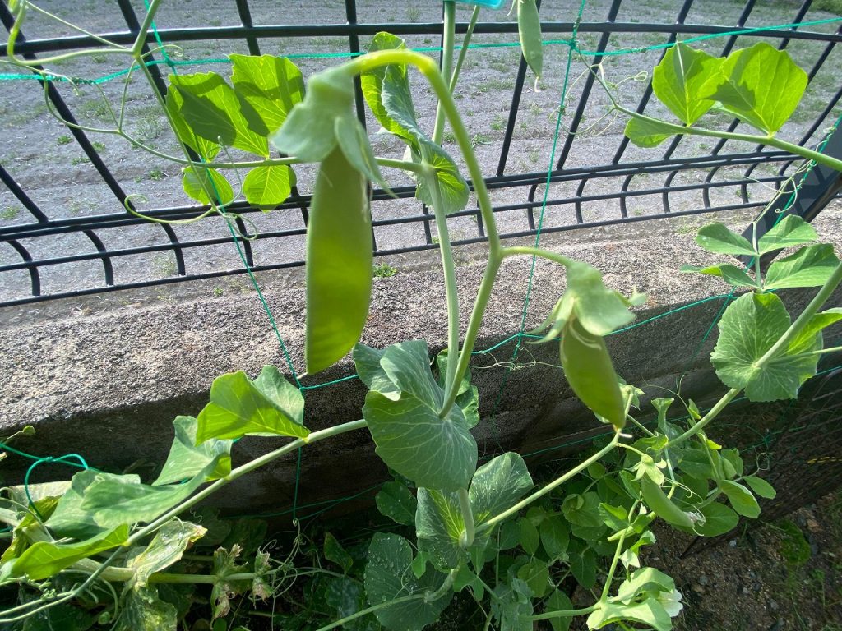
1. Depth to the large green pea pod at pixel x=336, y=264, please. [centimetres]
18.2 cm
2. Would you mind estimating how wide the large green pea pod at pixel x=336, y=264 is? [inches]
0.7 in
